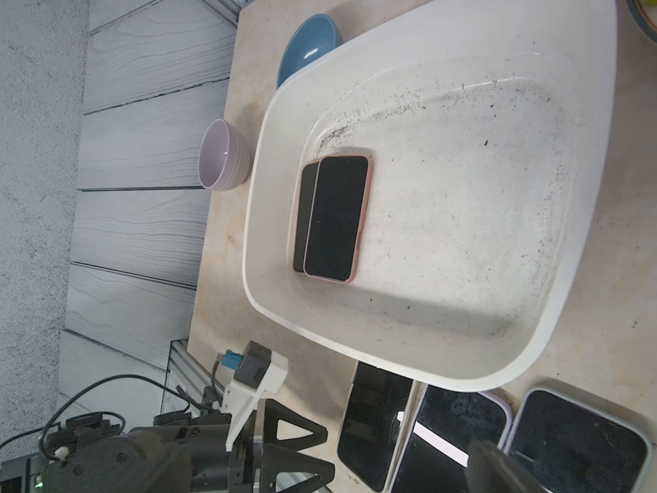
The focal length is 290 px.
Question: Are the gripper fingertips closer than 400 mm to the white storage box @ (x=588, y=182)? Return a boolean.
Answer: True

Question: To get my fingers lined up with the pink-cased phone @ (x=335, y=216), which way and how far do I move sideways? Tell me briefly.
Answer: 4 mm to the right, approximately.

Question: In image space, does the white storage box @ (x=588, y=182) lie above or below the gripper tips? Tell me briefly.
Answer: The white storage box @ (x=588, y=182) appears above the gripper tips in the picture.

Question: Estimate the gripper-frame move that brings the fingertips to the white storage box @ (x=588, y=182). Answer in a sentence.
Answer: Go 142 mm to the right, 57 mm up and 106 mm forward.

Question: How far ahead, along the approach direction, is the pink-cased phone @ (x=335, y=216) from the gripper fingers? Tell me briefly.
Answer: Still 310 mm.

